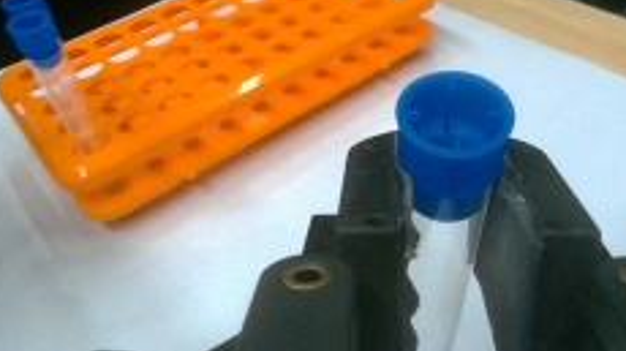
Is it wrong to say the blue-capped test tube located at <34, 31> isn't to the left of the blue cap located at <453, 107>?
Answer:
Yes
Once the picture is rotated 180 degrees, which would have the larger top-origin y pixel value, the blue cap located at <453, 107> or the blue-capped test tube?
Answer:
The blue-capped test tube
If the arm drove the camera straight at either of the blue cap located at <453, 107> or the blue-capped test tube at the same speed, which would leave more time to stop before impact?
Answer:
The blue-capped test tube
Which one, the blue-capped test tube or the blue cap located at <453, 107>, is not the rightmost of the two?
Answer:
The blue-capped test tube
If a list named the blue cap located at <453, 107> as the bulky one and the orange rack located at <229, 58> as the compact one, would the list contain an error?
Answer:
Yes
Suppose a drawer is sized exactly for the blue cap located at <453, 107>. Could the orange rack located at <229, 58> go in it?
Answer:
No
